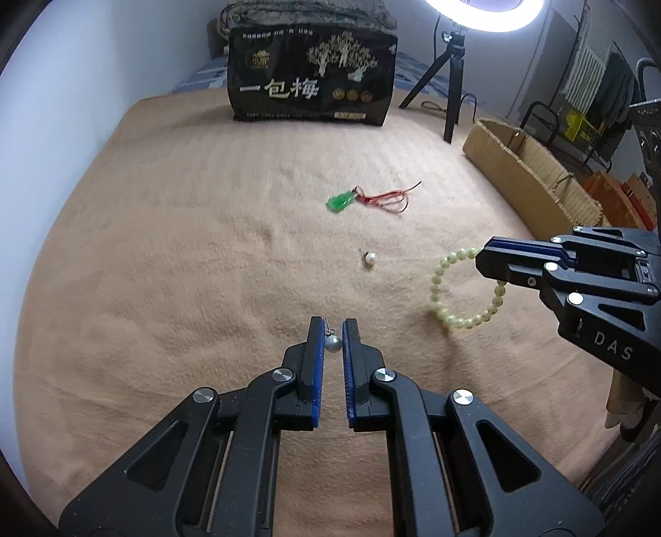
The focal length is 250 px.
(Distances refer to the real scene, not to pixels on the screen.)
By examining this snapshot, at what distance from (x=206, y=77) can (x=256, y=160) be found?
58.6cm

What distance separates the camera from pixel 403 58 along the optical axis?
0.948 meters

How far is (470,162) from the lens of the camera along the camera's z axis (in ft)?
1.063

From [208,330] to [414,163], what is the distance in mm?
289

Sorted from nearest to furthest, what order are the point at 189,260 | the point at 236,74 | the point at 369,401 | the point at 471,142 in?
the point at 369,401
the point at 189,260
the point at 236,74
the point at 471,142

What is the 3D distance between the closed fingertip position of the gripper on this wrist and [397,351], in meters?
0.061

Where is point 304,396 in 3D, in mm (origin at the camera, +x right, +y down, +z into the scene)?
(-8, 43, 72)

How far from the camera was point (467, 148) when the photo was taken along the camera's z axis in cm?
32.1

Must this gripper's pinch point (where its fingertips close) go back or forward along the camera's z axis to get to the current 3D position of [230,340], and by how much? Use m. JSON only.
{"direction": "forward", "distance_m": 0.023}

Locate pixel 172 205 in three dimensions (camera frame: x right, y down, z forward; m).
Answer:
(-0.157, -0.054, 0.212)

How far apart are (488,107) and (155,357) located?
7.741 ft

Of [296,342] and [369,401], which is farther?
[296,342]

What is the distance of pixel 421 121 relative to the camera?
1.274 feet

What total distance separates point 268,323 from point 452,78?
17.30 inches

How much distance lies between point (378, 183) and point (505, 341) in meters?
0.199

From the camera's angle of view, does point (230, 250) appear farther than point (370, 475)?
Yes

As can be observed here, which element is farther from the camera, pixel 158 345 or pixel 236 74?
pixel 236 74

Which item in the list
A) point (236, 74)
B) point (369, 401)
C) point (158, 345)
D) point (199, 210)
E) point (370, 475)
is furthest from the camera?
point (236, 74)

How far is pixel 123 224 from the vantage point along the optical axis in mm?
192

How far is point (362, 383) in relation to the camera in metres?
0.076

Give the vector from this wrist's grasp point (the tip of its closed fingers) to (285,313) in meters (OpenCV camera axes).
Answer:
(-0.031, 0.001, 0.038)

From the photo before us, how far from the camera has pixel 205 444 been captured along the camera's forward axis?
4.9 cm

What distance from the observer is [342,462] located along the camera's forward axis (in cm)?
11.8

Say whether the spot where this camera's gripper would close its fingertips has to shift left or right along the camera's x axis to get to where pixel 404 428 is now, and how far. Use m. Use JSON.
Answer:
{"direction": "right", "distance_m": 0.020}

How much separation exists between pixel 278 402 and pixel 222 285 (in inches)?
4.91

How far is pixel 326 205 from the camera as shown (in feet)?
0.755

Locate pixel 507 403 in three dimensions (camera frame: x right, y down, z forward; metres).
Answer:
(0.137, 0.111, 0.139)
